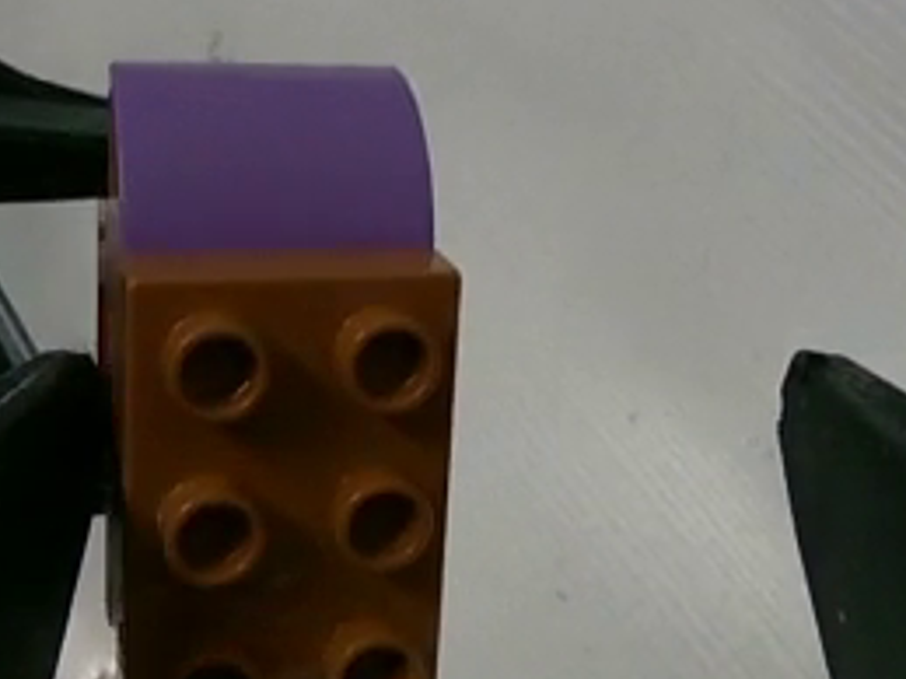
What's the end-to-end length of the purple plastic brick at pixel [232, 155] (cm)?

about 3.1 centimeters

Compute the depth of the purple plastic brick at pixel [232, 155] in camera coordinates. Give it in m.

about 0.135 meters

